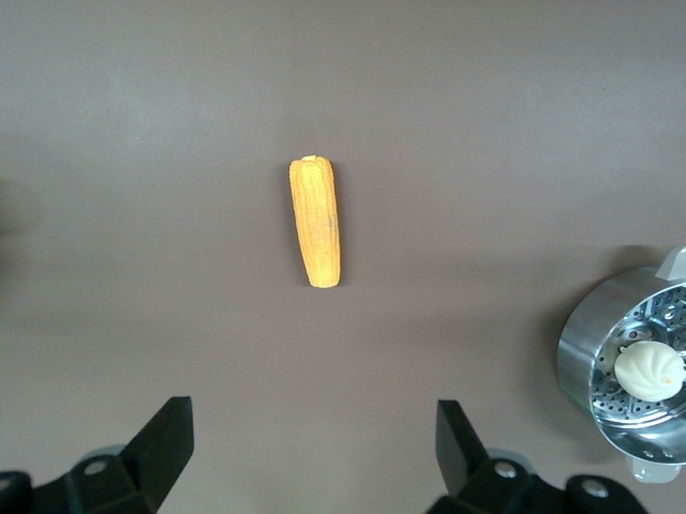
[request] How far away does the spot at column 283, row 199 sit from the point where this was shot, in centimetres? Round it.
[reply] I'd say 51 centimetres.
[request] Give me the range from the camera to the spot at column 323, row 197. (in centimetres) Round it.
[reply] Estimated at 47 centimetres.
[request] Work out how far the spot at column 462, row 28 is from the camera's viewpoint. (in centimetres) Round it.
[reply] 47 centimetres or so.
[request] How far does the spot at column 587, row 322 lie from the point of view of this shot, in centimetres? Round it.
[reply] Estimated at 50 centimetres.
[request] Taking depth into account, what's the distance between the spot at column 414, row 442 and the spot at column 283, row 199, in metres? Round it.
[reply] Somewhere around 0.38 metres.
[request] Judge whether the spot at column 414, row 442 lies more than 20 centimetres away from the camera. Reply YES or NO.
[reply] YES.
